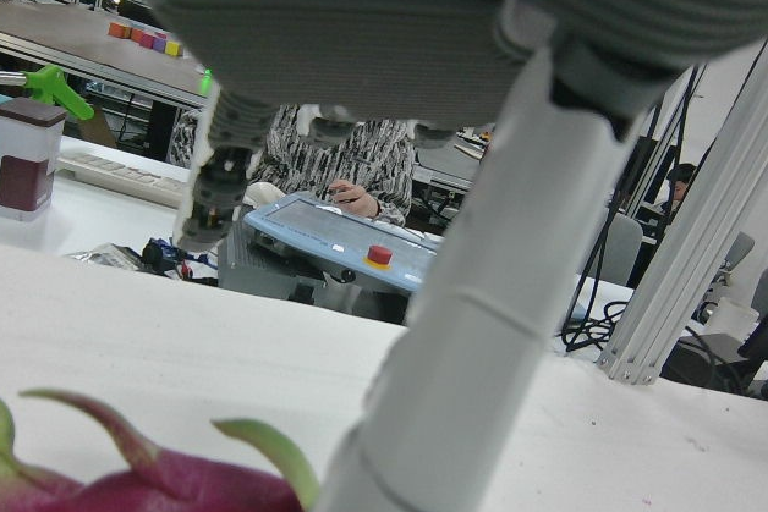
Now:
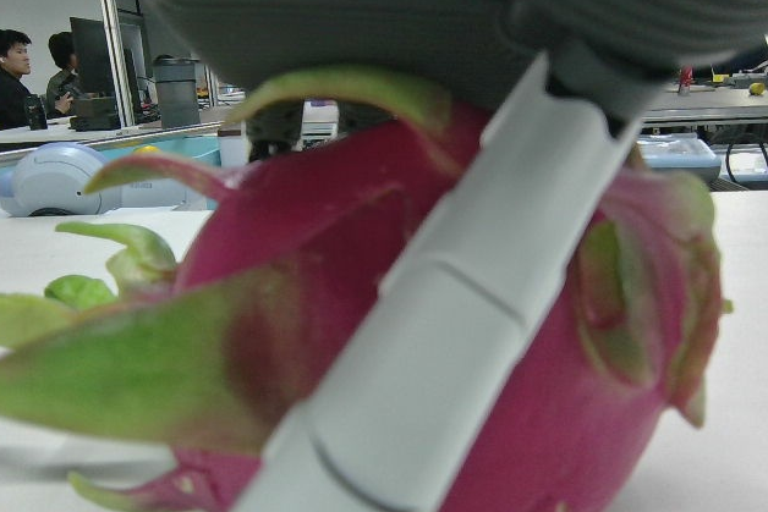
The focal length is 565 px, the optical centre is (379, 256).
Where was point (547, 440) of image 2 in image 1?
out of view
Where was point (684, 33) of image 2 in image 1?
on the gripper
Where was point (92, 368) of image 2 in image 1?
out of view
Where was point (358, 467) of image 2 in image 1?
out of view
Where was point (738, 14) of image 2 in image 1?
on the gripper
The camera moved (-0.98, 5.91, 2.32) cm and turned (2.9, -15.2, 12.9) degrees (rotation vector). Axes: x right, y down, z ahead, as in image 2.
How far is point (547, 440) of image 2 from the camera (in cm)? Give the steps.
Same point in image 1: out of view, so can't triangulate
Depth by eye ≈ 11.4 cm
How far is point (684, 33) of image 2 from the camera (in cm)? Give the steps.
Same point in image 1: it moves with the camera, so can't triangulate
Depth by eye ≈ 6.5 cm
